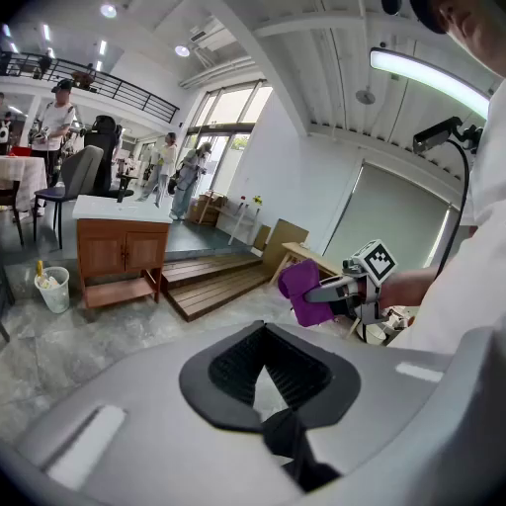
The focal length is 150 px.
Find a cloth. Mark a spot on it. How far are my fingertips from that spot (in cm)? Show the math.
Where the fingertips would meet: at (272, 319), depth ≈ 11.0 cm
Cloth: at (302, 292), depth ≈ 29.1 cm
Forward = object depth - fingertip depth = 29.1 - 11.0 = 18.1 cm
Right of the fingertips ≈ 7.5 cm
Down from the fingertips ≈ 2.9 cm
Distance = √(forward² + right² + down²) = √(18.1² + 7.5² + 2.9²) = 19.8 cm
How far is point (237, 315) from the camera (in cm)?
150.5
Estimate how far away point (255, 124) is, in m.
2.97
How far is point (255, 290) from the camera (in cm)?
212.7
